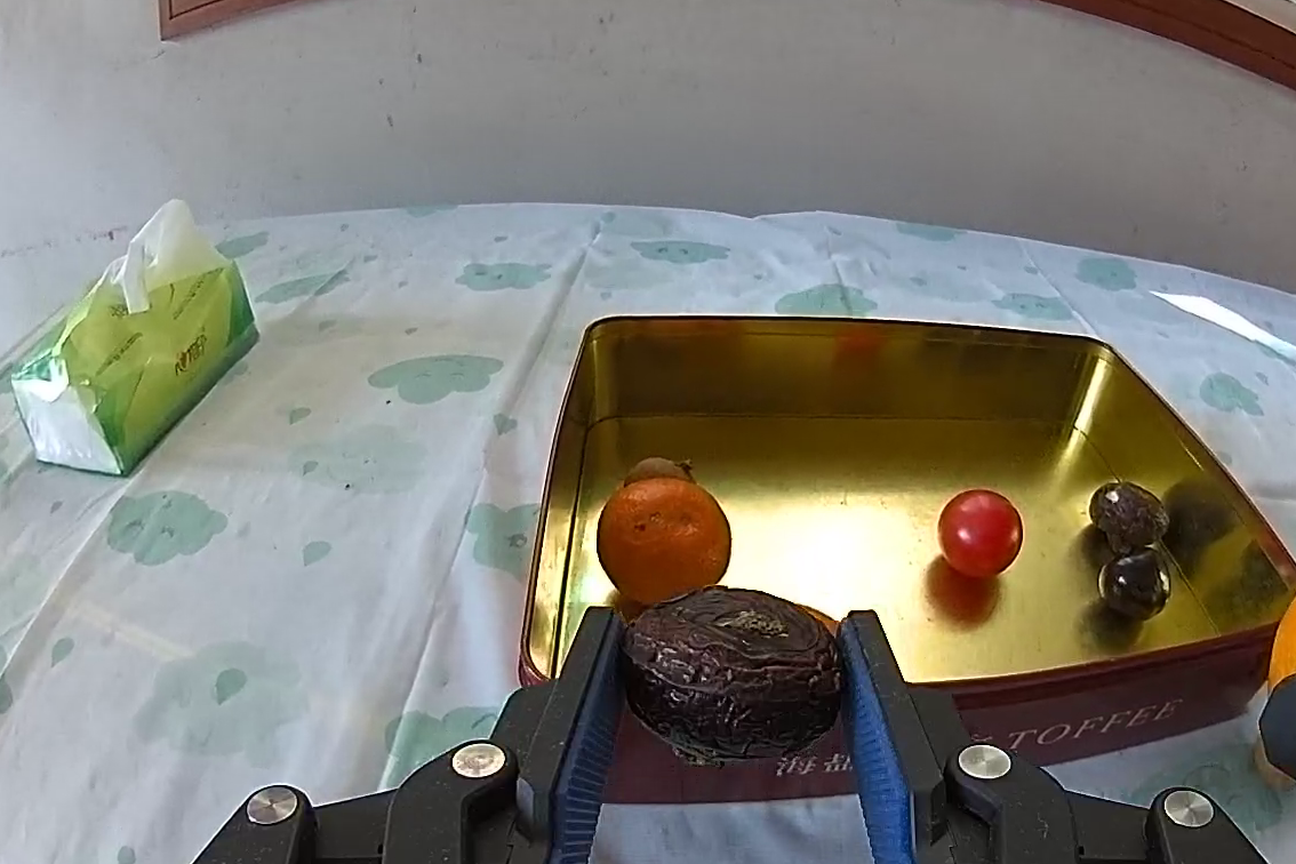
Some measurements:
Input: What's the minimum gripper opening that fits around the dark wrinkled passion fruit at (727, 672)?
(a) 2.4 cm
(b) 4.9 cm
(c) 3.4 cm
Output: (c)
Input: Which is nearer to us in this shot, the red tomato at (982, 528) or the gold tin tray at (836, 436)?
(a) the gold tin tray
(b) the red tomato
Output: (b)
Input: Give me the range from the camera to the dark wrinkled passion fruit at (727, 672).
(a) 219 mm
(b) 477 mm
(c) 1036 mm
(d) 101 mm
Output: (d)
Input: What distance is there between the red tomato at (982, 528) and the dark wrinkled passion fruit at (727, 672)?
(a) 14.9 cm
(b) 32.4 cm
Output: (a)
